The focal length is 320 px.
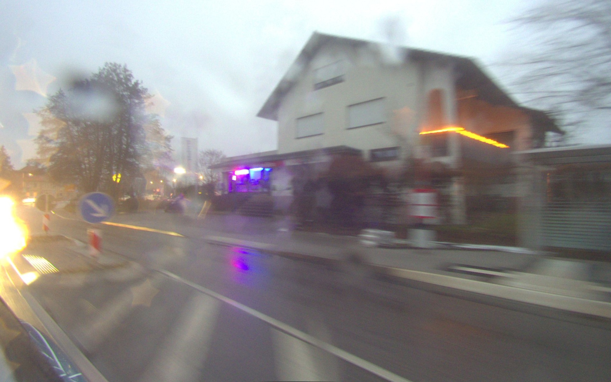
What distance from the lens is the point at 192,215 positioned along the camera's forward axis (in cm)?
2423

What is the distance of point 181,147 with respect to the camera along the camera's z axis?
24807mm

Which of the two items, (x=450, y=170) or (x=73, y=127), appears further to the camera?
(x=73, y=127)

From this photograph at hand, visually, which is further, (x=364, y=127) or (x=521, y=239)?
(x=364, y=127)

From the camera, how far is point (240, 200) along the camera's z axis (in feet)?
74.9

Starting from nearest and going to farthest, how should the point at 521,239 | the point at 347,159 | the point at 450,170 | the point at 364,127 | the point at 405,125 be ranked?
1. the point at 521,239
2. the point at 450,170
3. the point at 347,159
4. the point at 405,125
5. the point at 364,127

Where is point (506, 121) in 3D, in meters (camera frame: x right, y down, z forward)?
(13.18, -4.28, 20.33)

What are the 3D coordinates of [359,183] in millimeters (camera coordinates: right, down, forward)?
(2278, -234, 12386)

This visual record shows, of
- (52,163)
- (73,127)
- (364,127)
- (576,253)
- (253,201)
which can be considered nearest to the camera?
(576,253)

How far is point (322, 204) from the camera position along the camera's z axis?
51.7 ft

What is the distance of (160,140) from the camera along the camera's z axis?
39.8 metres

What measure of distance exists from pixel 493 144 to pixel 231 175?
64.5 feet

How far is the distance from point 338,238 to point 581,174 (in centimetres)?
700

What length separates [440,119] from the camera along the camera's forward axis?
1724 cm

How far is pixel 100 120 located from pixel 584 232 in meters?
44.7

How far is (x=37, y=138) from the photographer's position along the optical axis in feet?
133

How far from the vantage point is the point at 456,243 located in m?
9.71

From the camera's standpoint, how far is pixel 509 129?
2028cm

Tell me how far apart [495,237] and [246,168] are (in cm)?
1687

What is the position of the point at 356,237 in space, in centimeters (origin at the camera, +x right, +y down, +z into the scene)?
(204, 169, 1163)

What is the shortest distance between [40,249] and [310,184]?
9893 mm

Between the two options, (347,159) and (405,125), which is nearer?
(347,159)

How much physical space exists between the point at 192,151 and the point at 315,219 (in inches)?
572
